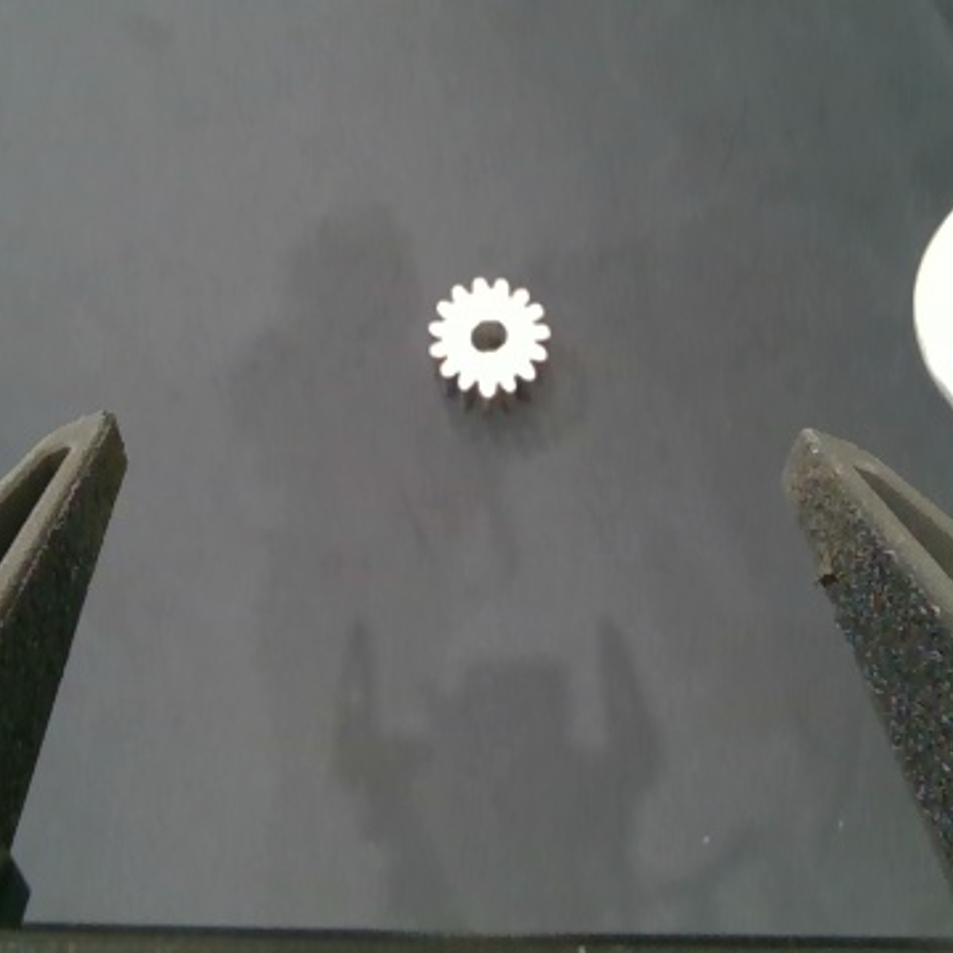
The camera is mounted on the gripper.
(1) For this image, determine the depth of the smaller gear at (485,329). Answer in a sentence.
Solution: Seen from the camera, the smaller gear at (485,329) lies at a depth of 0.374 m.
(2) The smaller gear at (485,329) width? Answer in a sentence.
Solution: A grasp on the smaller gear at (485,329) requires a jaw opening of about 0.047 m.
